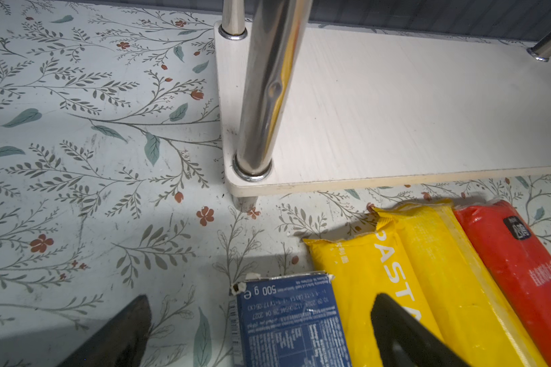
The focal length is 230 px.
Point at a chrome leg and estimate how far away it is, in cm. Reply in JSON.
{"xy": [282, 13], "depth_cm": 7.8}
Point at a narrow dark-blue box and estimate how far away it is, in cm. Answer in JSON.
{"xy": [288, 340], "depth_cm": 14.5}
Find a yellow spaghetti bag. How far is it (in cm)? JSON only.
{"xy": [483, 332], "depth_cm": 17.2}
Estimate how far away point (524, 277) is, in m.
0.190
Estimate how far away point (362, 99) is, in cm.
22.5
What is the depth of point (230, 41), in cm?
23.6
